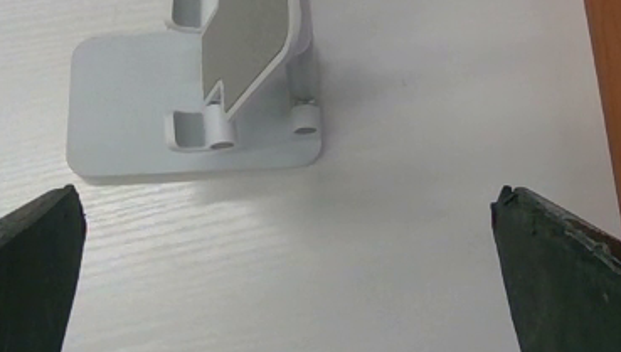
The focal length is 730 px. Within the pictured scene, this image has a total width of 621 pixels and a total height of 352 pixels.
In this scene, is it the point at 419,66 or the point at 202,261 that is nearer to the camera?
the point at 202,261

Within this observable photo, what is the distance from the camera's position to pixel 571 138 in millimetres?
326

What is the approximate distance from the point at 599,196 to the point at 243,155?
15.6cm

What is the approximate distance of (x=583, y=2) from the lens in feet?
1.134

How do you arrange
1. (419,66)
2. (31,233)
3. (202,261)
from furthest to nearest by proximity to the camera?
(419,66) → (202,261) → (31,233)

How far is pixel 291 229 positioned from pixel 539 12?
0.157 meters

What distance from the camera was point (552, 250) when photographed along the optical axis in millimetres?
119

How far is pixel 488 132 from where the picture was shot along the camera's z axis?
1.070 feet

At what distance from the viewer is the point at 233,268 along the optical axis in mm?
307

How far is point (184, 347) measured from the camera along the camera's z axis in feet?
0.977

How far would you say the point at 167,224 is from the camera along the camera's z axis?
0.311m

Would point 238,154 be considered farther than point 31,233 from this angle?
Yes

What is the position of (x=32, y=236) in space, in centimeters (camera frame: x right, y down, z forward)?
(-4.6, 1.0, 12.1)

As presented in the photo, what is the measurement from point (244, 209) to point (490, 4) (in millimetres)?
152

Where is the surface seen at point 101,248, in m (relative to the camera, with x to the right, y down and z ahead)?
(-0.088, 0.030, 0.308)

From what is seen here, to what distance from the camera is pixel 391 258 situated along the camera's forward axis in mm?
310

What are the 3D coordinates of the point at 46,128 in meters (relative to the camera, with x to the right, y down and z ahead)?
(-0.118, -0.021, 0.322)

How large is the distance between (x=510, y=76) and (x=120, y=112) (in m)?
0.178

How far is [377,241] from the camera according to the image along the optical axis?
0.312m

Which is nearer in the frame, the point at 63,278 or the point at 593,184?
the point at 63,278

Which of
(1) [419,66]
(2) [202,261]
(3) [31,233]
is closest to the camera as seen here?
(3) [31,233]

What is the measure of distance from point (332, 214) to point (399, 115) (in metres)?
0.055

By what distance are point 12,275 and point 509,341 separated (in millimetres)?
233
